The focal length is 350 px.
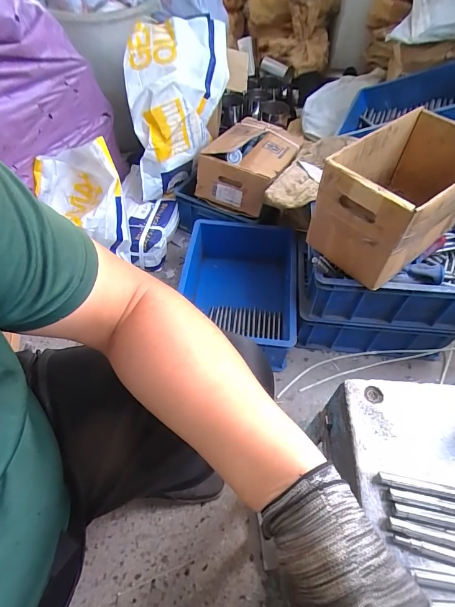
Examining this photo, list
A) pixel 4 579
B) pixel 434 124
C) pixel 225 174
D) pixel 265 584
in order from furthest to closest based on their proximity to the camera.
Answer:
1. pixel 225 174
2. pixel 434 124
3. pixel 265 584
4. pixel 4 579

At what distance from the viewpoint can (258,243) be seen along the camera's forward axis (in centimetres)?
101.5

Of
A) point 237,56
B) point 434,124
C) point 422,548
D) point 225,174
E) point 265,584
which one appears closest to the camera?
point 422,548

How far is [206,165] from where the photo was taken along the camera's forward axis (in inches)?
38.28

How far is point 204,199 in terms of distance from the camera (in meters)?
1.043

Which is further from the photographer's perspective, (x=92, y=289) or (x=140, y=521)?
(x=140, y=521)

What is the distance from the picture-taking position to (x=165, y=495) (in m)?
0.696

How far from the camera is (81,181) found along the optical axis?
0.941 meters

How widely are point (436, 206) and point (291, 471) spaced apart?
504 millimetres

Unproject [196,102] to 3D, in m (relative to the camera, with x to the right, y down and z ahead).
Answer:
(-0.088, -0.577, 0.999)

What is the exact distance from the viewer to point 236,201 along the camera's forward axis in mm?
1004

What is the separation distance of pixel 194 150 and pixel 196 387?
96.7 centimetres

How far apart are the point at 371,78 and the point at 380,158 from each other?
875 mm

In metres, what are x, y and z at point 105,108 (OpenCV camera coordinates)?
(-0.350, -0.562, 1.005)

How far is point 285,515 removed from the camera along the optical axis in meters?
0.244

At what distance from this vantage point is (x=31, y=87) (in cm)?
79.8

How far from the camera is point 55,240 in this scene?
0.277 metres

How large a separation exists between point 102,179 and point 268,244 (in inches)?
18.53

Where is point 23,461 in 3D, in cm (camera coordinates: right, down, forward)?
(-18.5, 14.4, 31.6)

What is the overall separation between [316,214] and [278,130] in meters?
0.562

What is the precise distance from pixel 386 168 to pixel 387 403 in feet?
1.967

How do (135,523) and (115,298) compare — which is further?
(135,523)

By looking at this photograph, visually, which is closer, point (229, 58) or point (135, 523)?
point (135, 523)
